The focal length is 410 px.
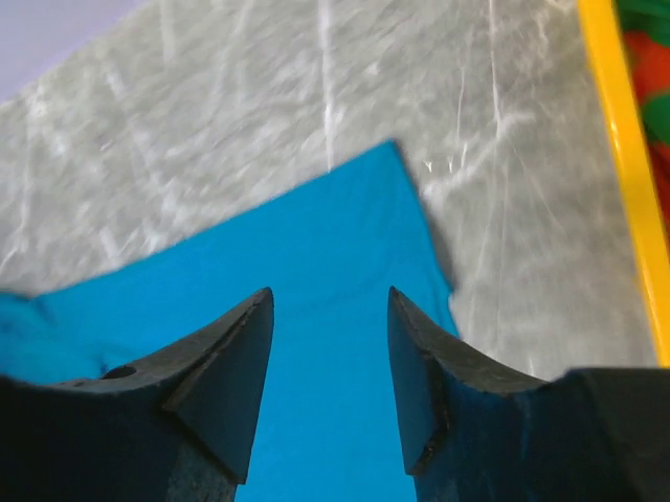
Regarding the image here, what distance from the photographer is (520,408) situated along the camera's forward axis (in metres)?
0.04

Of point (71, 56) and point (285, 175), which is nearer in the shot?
point (285, 175)

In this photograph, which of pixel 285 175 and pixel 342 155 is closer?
pixel 342 155

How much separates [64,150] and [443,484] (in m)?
0.48

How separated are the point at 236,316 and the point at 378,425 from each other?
253 millimetres

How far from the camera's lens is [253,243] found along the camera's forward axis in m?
0.34

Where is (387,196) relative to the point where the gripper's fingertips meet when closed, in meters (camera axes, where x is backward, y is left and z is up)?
(-0.143, -0.037, 0.056)

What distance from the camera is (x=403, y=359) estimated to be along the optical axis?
0.350 ft

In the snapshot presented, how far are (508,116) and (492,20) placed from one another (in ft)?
0.19

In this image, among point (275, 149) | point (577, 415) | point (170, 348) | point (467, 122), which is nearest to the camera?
point (577, 415)

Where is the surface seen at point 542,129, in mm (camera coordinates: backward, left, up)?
(-248, -121, 73)

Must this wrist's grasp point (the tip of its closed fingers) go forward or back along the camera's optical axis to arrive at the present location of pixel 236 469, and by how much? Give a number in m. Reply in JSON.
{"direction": "back", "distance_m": 0.049}

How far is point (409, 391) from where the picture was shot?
0.318 ft

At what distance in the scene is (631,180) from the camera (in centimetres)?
17.8

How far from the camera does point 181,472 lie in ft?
0.23

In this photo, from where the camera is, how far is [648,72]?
0.20 m

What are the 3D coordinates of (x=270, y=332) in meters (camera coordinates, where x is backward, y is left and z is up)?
(-0.145, 0.026, -0.029)

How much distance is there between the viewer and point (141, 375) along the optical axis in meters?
0.07

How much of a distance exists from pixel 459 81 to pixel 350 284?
0.524ft

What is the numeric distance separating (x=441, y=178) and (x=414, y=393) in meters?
0.21

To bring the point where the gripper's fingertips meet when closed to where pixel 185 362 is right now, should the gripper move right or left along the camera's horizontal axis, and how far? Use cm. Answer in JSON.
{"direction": "left", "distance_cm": 2.6}

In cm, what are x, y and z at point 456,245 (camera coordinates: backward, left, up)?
(-28.1, -7.8, 0.2)

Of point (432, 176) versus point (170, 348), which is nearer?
point (170, 348)

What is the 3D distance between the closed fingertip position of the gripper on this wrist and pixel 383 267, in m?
0.15

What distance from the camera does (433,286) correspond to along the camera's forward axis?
29.0 centimetres

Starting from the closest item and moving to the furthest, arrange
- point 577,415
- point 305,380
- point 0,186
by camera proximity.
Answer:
point 577,415
point 305,380
point 0,186

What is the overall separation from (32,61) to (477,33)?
416 mm
